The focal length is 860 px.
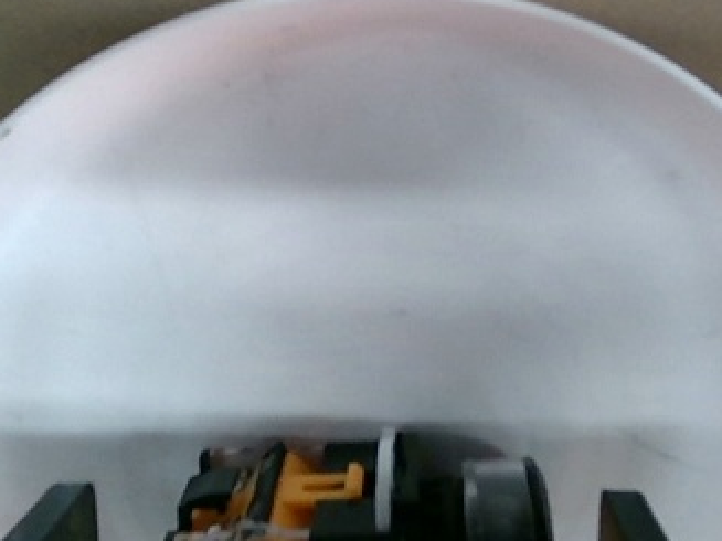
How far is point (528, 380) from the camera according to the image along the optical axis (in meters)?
0.171

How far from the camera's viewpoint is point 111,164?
15.4 centimetres

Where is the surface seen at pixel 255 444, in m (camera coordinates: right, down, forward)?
(-0.021, 0.035, 0.176)

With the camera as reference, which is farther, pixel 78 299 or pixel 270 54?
pixel 78 299

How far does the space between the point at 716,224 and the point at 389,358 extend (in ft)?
0.219

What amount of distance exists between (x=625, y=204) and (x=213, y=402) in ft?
0.290

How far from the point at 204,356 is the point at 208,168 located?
38 mm

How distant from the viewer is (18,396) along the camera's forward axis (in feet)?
0.560

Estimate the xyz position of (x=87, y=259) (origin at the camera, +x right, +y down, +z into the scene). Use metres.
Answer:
(-0.050, -0.002, 0.161)

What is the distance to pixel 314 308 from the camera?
0.165 meters

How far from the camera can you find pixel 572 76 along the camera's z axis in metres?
0.141

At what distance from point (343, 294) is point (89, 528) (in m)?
0.060

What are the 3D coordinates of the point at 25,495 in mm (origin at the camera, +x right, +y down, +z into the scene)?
(-67, 45, 178)

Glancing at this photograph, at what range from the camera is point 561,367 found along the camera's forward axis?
0.170 meters

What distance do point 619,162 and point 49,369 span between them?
0.114 m

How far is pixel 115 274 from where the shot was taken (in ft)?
0.533

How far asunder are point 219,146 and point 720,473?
0.120 m

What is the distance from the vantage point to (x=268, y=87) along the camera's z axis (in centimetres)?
14.8

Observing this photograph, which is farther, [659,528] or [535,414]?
[535,414]

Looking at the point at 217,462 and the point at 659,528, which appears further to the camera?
the point at 217,462

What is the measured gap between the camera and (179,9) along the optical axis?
5.85 inches
